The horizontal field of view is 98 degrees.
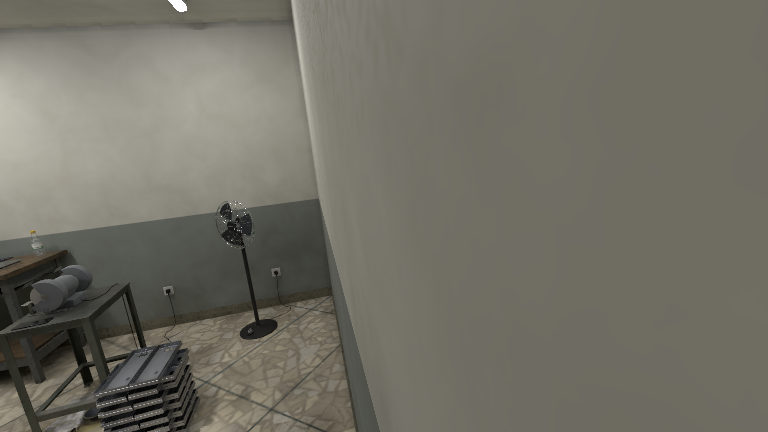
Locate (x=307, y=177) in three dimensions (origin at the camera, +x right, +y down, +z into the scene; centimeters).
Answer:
(-75.8, -38.2, 332.4)

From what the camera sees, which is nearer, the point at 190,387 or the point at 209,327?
the point at 190,387

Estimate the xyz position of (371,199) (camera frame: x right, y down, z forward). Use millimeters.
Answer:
(-11, -15, 302)

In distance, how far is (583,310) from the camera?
0.07 metres

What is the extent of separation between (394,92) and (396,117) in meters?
0.01

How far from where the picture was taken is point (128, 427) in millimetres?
1796

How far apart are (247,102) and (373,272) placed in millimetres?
3196

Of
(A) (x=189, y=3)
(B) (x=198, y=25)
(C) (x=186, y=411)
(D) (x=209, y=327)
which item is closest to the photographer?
(C) (x=186, y=411)

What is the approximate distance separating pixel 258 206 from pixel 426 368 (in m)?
3.32

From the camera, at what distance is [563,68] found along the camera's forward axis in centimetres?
6.5

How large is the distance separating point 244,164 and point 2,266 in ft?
6.18

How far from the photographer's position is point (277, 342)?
2.79m

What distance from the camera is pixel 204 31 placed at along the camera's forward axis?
9.552 feet

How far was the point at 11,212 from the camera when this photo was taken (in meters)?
2.84

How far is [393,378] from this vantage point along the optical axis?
328 millimetres

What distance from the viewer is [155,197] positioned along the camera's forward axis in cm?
305.9

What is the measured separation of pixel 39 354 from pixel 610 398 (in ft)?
12.66

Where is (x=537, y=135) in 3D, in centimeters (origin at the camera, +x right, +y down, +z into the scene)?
(3.4, -1.8, 7.5)

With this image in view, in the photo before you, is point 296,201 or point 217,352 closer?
point 217,352

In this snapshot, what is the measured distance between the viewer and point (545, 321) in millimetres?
81

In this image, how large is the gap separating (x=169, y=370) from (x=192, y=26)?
8.945 feet

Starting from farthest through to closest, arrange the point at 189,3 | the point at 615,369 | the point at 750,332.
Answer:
the point at 189,3
the point at 615,369
the point at 750,332

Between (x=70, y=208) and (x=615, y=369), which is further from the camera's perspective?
(x=70, y=208)
